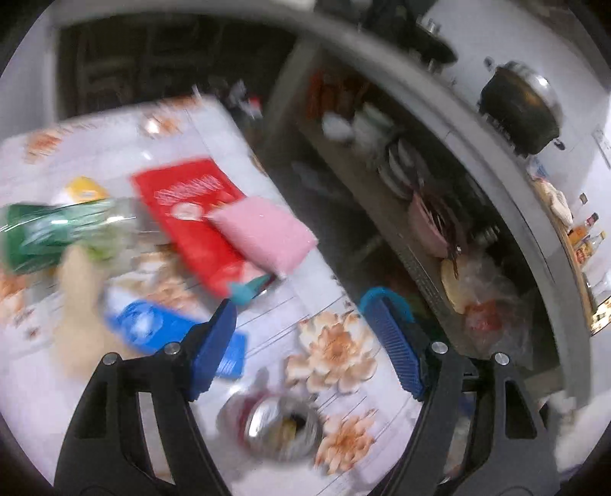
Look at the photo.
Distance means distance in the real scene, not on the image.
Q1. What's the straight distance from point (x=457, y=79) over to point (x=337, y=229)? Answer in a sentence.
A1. Measured in 3D, the distance from point (x=457, y=79) to point (x=337, y=229) is 34.9 inches.

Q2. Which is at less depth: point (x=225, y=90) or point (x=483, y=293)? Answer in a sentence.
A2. Depth-wise, of point (x=225, y=90) and point (x=483, y=293), the nearer is point (x=483, y=293).

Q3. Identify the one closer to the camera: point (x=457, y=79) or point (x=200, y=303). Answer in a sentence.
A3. Between point (x=457, y=79) and point (x=200, y=303), the one more in the foreground is point (x=200, y=303).

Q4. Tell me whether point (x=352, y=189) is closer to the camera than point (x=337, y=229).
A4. Yes

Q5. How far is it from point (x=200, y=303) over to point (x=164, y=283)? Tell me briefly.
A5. Straight-line distance, point (x=200, y=303) to point (x=164, y=283): 1.9 inches.

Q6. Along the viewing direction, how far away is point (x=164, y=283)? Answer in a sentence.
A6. Measured from the camera, point (x=164, y=283) is 8.9 inches away.

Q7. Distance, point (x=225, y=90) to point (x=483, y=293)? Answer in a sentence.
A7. A straight line from point (x=225, y=90) to point (x=483, y=293) would be 50.7 inches long.

